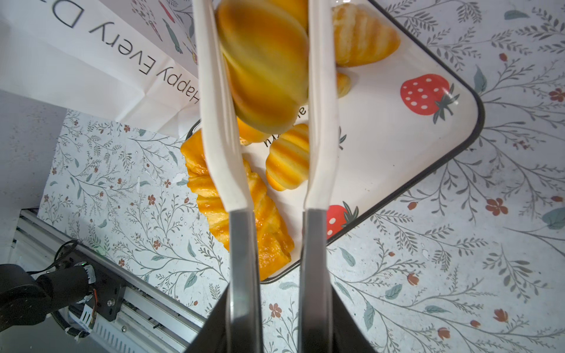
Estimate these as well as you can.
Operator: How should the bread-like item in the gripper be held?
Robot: Gently, without squashing it
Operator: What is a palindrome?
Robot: A palindrome is a word or phrase that reads the same forwards and backwards.
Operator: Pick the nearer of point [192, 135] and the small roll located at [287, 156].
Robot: the small roll located at [287, 156]
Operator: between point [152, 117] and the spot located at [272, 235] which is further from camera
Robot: point [152, 117]
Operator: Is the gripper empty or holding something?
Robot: Holding something
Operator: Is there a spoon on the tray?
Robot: No, there is no spoon on the tray.
